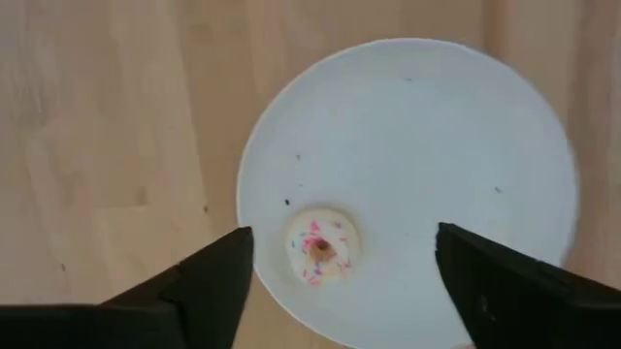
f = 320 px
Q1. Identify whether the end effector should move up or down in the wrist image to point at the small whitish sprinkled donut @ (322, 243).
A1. Down.

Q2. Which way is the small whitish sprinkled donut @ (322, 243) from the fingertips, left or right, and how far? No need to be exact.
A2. Left: 4 mm.

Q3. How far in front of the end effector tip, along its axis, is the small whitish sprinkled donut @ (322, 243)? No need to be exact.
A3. Roughly 76 mm.

